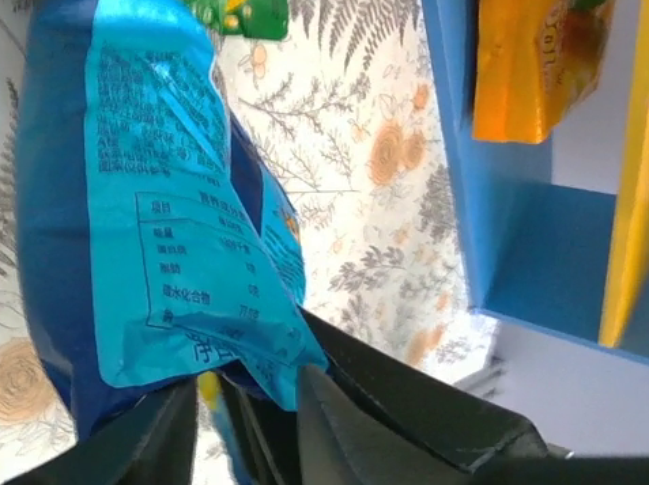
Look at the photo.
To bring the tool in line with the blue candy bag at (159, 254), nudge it left.
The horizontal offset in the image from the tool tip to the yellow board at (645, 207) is 0.306 metres to the right.
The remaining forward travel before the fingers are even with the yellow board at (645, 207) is 0.264 metres.
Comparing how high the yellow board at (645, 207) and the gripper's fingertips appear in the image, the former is higher.
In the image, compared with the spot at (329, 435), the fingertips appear higher.
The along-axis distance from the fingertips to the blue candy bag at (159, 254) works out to 0.016 metres.
